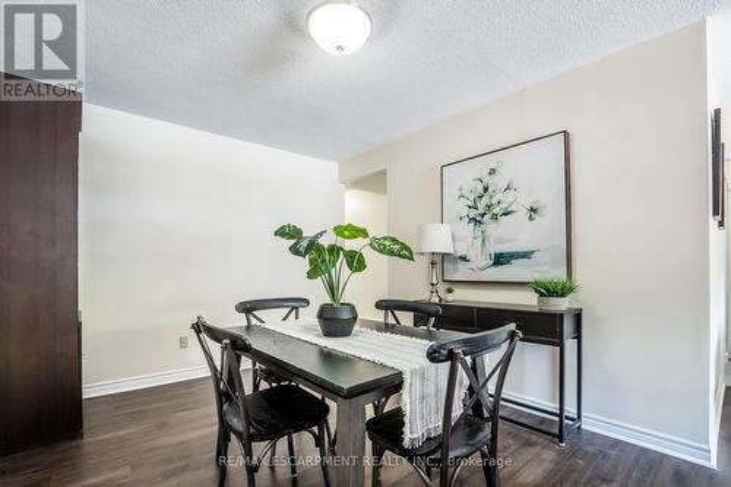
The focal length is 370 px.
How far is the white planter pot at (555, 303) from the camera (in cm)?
227.9
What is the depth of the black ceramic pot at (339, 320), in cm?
190.0
